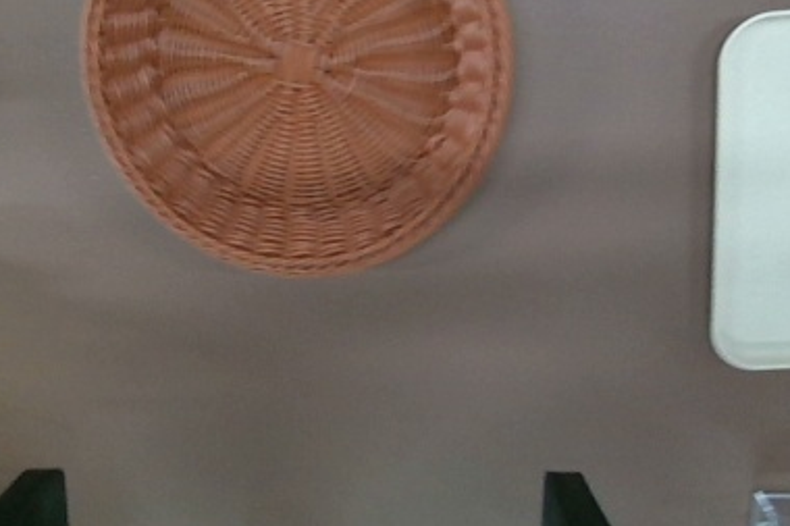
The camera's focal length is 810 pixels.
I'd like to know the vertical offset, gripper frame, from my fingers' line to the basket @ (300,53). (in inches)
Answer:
That's 4.1 in up, gripper frame.
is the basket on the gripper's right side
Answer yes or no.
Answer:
no
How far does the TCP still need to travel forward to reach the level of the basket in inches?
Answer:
Close to 17.1 in.
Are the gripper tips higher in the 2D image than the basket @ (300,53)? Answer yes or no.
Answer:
No.
